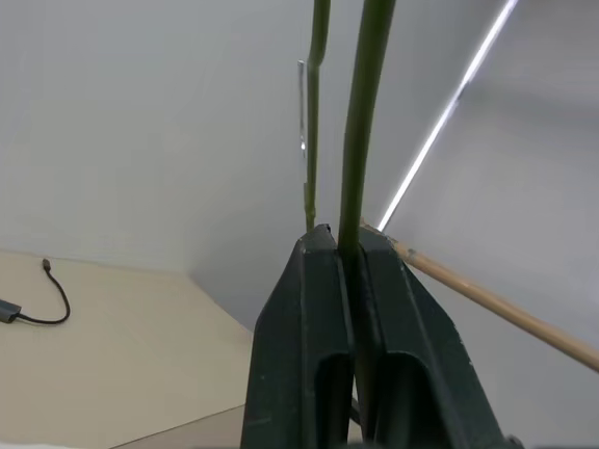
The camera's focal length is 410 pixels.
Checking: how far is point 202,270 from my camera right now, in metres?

0.93 m

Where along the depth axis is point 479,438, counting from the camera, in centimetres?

6 cm

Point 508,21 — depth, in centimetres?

115 cm

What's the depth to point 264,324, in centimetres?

7 cm

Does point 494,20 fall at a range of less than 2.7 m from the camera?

yes

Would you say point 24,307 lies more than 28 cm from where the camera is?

yes

